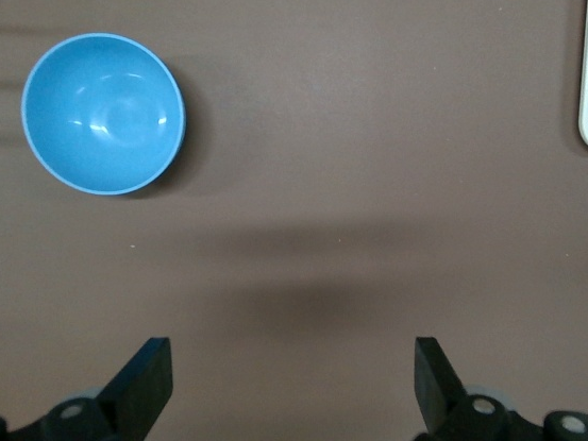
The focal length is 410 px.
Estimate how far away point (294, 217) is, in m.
0.41
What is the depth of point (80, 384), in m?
0.42
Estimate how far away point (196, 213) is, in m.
0.41
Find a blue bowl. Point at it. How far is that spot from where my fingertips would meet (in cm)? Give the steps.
Where the fingertips would meet: pixel (294, 346), depth ≈ 16.4 cm
Blue bowl: pixel (102, 106), depth ≈ 37.7 cm
Forward = object depth - fingertip depth = 37.7 - 16.4 = 21.3 cm
Right of the fingertips ≈ -19.0 cm
Down from the fingertips ≈ -13.9 cm
Distance = √(forward² + right² + down²) = √(21.3² + (-19.0)² + (-13.9)²) = 31.7 cm
